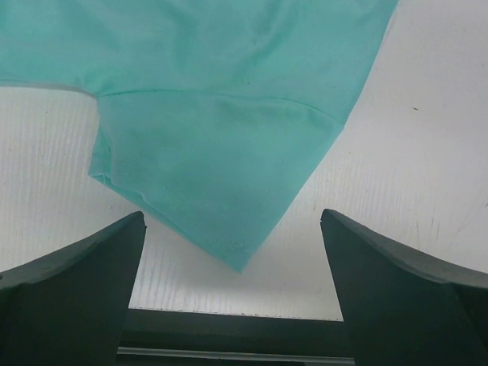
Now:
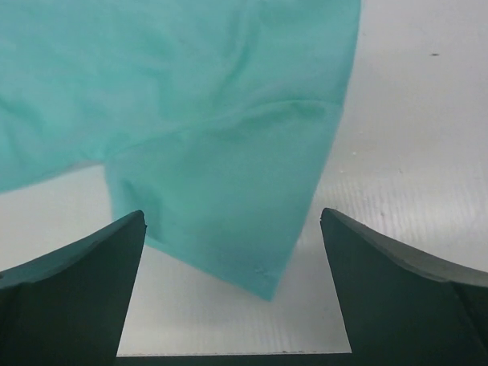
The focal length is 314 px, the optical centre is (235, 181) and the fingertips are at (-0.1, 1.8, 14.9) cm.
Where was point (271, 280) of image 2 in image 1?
[246, 256]
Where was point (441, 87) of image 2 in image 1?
[411, 136]
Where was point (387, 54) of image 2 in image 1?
[386, 94]
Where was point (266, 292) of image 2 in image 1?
[239, 265]
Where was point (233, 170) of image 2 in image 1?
[237, 150]
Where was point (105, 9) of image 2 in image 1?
out of view
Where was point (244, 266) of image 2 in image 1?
[225, 240]
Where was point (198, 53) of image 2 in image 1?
[232, 15]
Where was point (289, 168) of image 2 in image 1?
[286, 164]
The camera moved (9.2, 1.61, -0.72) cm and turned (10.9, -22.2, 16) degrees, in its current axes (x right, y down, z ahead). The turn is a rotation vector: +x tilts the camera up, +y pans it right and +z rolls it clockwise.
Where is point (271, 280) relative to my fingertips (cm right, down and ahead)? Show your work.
Same point in image 1: (246, 256)
Lens distortion: small
Corrected for the turn = (246, 256) rotated by (-10.9, 22.2, -16) degrees = (415, 309)
Shift in x = 415 − 271 = 144 px
Pixels from centre = 415 − 235 = 180 px
Depth = (focal length × move right − pixels from centre × move ahead) ÷ shift = (314 × 9.2 − 180 × (-0.72)) ÷ 144 = (2888.8 − (-129.6)) ÷ 144 = 3018.4 ÷ 144 = 21.0 cm
Right of the camera = (x − centre x) × depth ÷ focal length = (271 − 235) × 21.0 ÷ 314 = 2.4 cm
Down from the camera = (y − centre y) × depth ÷ focal length = (280 − 181) × 21.0 ÷ 314 = 6.6 cm
Offset = (right, down, depth) − fingertips = (2.4, 6.6, 21.0) − (-0.1, 1.8, 14.9) = (2.5, 4.8, 6.1) cm
Would the fingertips close on that exact spot? no
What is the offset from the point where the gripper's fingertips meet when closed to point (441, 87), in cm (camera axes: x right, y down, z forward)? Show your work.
Same point in image 1: (411, 136)
Lens distortion: small
Corrected for the turn = (411, 136) rotated by (-10.9, 22.2, -16) degrees = (596, 107)
Shift in x = 596 − 441 = 155 px
Pixels from centre = 596 − 235 = 361 px
Depth = (focal length × move right − pixels from centre × move ahead) ÷ shift = (314 × 9.2 − 361 × (-0.72)) ÷ 155 = (2888.8 − (-259.92)) ÷ 155 = 3148.72 ÷ 155 = 20.3 cm
Right of the camera ≈ 13.5 cm
Down from the camera ≈ -6.2 cm
Offset = (right, down, depth) − fingertips = (13.5, -6.2, 20.3) − (-0.1, 1.8, 14.9) = (13.6, -8.0, 5.4) cm
Would the fingertips close on that exact spot? no
